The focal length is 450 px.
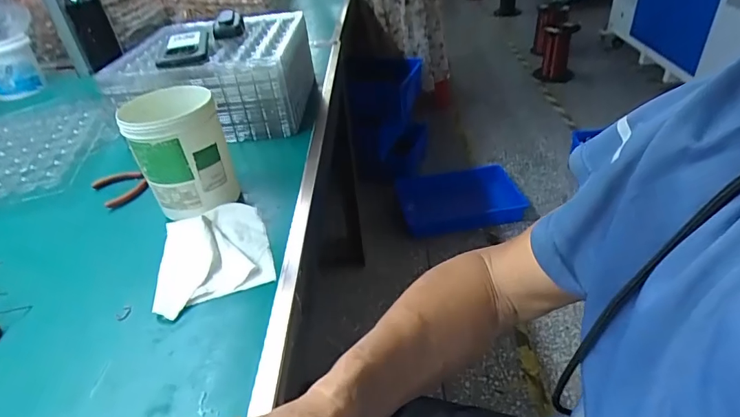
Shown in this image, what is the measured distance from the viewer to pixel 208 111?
0.503 m

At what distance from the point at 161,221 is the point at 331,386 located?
0.384 meters

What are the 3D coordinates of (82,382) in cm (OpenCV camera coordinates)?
(-24.9, 15.1, 38.8)

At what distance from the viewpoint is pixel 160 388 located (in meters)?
0.375

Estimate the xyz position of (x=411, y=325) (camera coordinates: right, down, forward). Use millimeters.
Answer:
(30, 83, 318)

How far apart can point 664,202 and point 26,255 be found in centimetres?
62.3

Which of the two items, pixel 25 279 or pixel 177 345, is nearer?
pixel 177 345

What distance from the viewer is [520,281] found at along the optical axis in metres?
0.351

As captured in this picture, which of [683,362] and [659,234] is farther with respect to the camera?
[659,234]

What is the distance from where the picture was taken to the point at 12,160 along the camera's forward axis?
2.255 feet

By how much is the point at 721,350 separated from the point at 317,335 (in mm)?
1168

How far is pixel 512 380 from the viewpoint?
1.117 meters

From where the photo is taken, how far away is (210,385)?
1.215 ft

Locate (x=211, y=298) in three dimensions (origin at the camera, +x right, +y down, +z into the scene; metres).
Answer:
(-0.159, 0.091, 0.450)

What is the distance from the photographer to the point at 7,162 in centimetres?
68.4

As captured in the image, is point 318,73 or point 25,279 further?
point 318,73

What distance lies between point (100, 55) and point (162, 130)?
596 millimetres

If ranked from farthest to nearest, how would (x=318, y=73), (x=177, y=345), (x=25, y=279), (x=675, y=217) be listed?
(x=318, y=73) → (x=25, y=279) → (x=177, y=345) → (x=675, y=217)

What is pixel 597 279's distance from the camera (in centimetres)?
28.6

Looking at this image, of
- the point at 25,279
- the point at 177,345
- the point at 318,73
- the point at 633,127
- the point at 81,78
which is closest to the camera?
the point at 633,127

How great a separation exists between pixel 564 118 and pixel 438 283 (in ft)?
7.829

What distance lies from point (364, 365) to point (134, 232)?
398 mm

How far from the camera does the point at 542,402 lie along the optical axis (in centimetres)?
107.9
